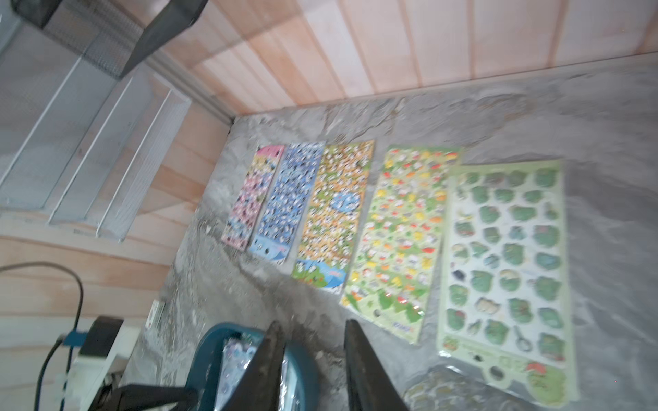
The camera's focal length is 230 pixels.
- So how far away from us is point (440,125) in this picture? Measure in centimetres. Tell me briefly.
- The camera is 31.1 centimeters from point (440,125).
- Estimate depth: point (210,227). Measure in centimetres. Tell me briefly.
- That's 57.0 centimeters.
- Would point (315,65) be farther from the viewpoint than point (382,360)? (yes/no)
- Yes.
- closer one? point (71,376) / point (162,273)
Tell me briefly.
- That's point (71,376).
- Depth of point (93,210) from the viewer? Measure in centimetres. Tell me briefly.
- About 47.0 centimeters from the camera.
